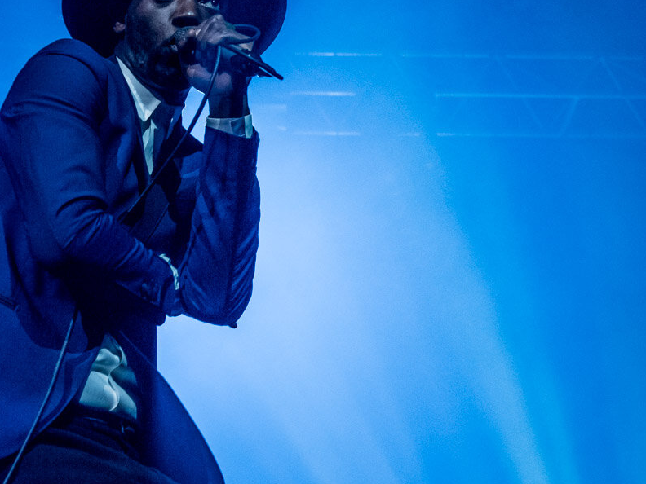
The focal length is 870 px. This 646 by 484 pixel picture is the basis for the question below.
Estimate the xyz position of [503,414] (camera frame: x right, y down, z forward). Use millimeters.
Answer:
(1327, 1252, 6559)

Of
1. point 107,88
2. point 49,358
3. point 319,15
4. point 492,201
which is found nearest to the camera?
point 49,358

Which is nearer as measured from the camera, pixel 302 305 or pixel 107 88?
pixel 107 88

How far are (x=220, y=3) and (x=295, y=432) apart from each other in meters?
5.12

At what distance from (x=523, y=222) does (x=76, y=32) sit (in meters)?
5.38

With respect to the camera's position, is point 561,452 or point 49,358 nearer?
point 49,358

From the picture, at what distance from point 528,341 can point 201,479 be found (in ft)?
19.1

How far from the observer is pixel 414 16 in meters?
5.44

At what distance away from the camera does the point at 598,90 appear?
6.06 meters

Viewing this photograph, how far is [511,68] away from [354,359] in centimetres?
241

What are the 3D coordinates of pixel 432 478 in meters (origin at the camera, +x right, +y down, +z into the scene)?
(0.80, 1.71, 6.52)

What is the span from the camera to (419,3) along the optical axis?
534 cm

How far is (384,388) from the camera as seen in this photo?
657 centimetres

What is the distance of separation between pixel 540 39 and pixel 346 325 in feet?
8.18

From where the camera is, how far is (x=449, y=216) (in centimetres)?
649

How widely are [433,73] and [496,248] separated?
1.56 m

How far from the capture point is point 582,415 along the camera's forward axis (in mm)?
6785

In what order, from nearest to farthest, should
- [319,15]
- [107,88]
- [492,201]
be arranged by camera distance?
[107,88] < [319,15] < [492,201]

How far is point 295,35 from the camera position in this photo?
5477 mm

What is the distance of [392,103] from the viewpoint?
5916mm

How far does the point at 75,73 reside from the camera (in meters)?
1.23

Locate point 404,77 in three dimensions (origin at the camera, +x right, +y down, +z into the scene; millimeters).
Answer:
(548, -1115, 5788)

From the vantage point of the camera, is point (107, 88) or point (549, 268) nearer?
point (107, 88)
